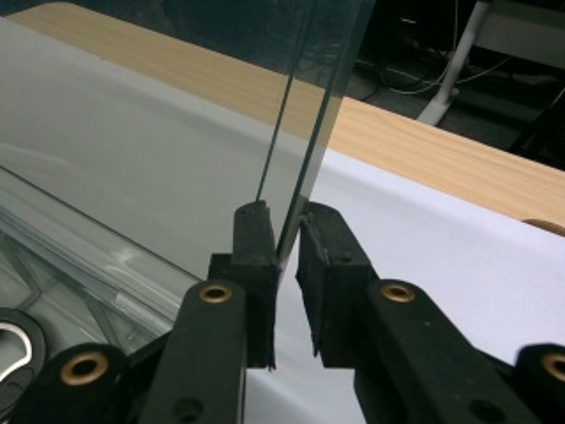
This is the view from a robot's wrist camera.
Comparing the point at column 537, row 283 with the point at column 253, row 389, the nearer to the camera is the point at column 253, row 389.
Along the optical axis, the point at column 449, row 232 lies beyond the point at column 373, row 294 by 134 millimeters.
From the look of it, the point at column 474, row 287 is 183 millimeters from the camera.
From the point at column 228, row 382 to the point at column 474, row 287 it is 163 millimeters.
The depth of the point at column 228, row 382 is 51 millimeters.
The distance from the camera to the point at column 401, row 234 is 201 millimeters.
